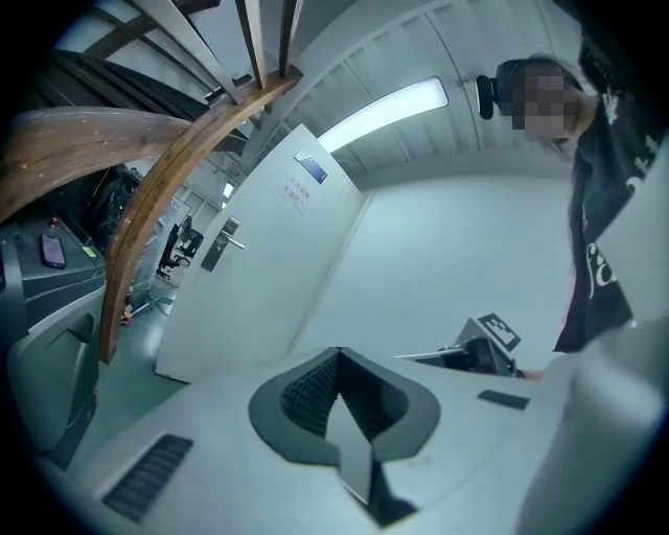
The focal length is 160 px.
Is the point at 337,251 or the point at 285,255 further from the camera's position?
the point at 337,251

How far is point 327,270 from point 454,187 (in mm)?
1208

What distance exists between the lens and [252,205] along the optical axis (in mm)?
881

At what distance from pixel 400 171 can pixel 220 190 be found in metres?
4.635

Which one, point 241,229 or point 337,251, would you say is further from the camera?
point 337,251

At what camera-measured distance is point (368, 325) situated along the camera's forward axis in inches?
36.13

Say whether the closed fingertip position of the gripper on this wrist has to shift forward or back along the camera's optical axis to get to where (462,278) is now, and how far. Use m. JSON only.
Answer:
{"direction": "forward", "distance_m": 0.588}

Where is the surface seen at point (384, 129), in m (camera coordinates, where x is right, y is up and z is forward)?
(0.468, 1.374, 1.220)

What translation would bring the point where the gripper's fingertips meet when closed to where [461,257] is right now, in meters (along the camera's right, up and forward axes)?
(0.684, 0.114, 0.632)

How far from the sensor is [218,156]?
241.9cm

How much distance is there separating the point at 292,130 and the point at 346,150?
2.250 feet

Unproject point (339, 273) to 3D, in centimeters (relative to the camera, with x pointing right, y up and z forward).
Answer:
(2.2, -4.0, 127.6)

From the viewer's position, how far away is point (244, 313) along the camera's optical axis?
0.952 metres

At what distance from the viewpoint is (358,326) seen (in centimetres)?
95.6

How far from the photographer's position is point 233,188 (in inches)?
126.35

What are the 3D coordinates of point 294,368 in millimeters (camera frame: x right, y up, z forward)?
(-22, -52, 72)

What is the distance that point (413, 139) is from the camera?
1.205 metres

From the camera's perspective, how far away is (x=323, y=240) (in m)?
1.279

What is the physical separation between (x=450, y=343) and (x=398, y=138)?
175.7 centimetres

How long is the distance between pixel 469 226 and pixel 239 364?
1811 millimetres

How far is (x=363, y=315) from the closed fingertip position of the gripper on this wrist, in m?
0.914

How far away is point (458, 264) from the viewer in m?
0.739

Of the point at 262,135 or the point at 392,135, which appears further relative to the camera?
the point at 262,135

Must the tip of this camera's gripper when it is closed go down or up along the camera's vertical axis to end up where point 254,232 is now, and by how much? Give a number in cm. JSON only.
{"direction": "up", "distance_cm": 28.1}

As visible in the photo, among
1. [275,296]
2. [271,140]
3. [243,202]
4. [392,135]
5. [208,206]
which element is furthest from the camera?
[208,206]

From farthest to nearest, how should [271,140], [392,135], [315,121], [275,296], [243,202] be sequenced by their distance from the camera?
[271,140] → [315,121] → [392,135] → [275,296] → [243,202]

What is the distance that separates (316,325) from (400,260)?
30.54 inches
